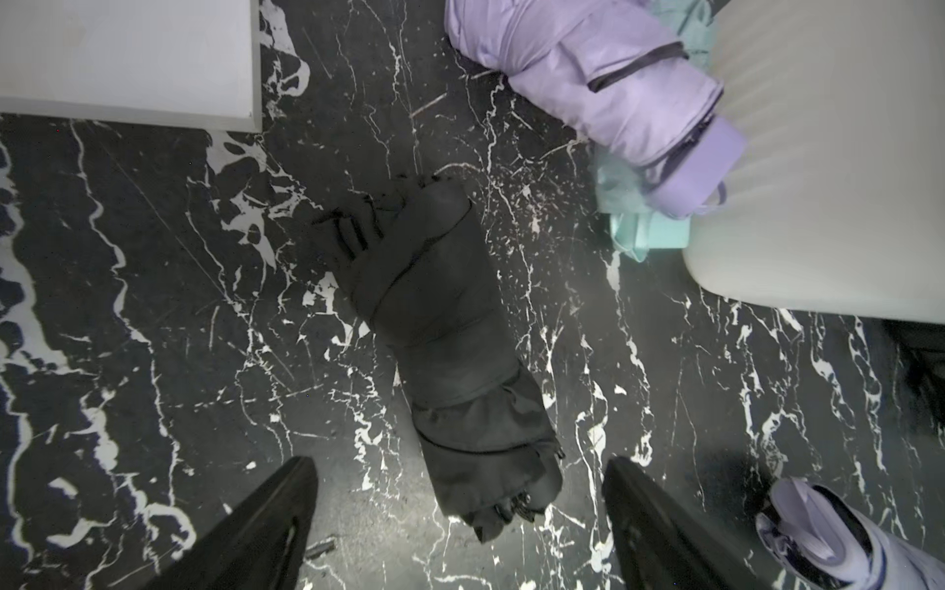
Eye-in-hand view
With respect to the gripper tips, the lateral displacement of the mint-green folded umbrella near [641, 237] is 11.3 cm right.
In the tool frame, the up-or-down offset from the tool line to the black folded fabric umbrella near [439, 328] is 0.9 cm up.
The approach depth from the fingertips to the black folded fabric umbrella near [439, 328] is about 5.7 cm.
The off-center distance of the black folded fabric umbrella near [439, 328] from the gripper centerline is 1.0 cm left.
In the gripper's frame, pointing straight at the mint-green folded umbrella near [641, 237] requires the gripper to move up.
